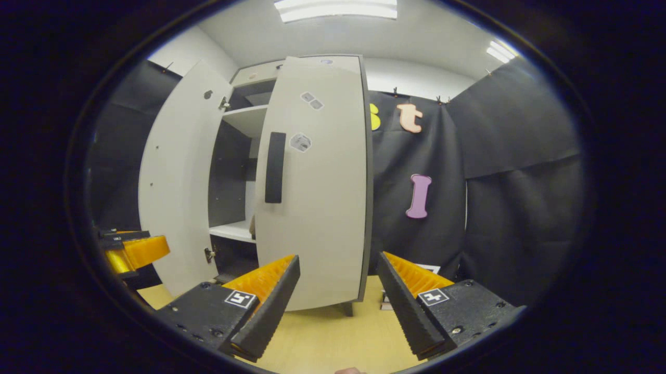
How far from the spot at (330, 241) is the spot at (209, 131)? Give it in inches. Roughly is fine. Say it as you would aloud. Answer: Twenty-one inches
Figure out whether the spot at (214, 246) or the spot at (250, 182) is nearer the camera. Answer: The spot at (214, 246)
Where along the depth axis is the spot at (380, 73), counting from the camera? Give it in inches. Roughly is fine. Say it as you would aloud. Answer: Forty-one inches
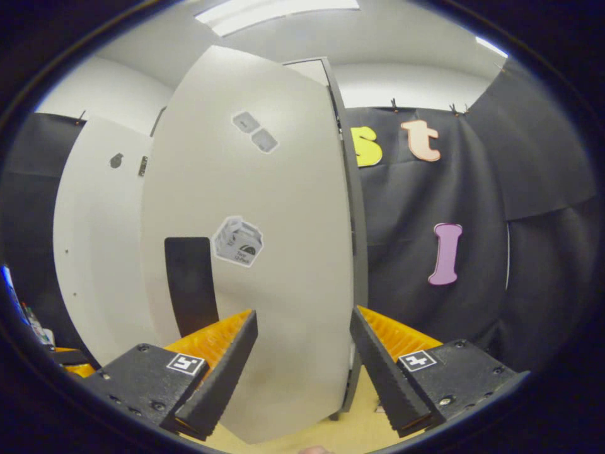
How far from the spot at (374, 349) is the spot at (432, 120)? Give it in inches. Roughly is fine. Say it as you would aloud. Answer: Forty-five inches
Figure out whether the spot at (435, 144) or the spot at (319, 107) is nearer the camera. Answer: The spot at (319, 107)
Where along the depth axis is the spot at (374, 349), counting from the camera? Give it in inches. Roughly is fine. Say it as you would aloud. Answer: Three inches
